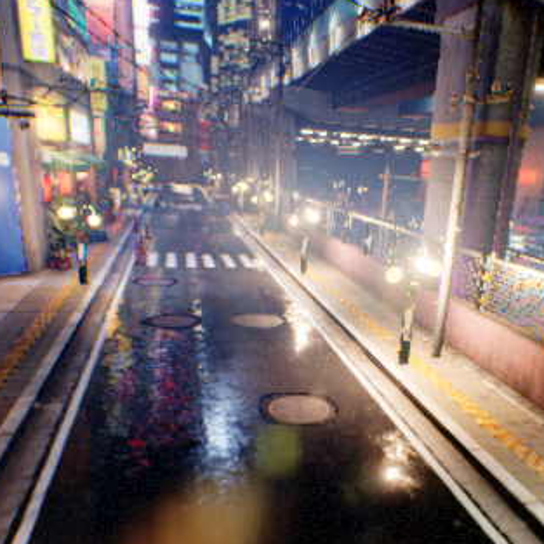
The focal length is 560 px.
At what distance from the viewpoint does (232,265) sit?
23191 mm

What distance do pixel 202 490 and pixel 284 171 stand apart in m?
40.9

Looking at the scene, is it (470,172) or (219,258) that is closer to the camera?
(470,172)

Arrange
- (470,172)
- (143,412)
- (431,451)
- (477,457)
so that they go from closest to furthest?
(477,457) < (431,451) < (143,412) < (470,172)

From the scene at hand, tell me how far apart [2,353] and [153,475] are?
5407mm

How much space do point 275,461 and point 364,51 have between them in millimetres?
27029

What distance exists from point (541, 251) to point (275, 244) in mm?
12918

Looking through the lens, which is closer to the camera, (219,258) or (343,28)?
(219,258)

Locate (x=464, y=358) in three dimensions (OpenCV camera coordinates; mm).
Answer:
(4181, 1895, 11452)

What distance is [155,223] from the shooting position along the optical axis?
36745 millimetres

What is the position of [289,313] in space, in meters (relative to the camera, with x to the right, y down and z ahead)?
(0.55, 1.27, 15.77)

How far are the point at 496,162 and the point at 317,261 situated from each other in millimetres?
9968

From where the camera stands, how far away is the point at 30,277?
18178 mm

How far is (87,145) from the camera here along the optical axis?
103 feet

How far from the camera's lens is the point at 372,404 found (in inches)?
377

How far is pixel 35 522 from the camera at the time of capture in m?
6.18

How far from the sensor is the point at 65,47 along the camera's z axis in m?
29.6

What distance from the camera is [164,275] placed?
20.5m

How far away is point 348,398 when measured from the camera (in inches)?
385

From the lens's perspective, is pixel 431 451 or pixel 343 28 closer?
pixel 431 451

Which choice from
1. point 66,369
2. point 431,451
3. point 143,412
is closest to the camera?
point 431,451

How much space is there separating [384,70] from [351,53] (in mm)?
4212

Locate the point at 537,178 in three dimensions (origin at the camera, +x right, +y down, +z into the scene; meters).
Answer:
(23.56, -8.03, 48.59)
